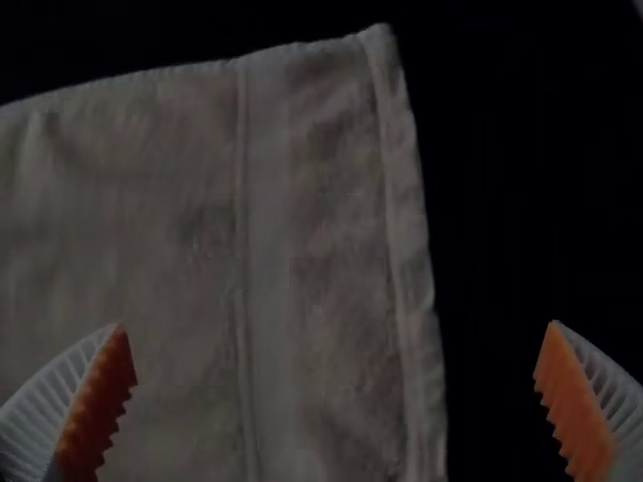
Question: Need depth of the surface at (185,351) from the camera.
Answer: I'd say 9.5 inches.

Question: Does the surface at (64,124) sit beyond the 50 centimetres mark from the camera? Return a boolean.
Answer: False

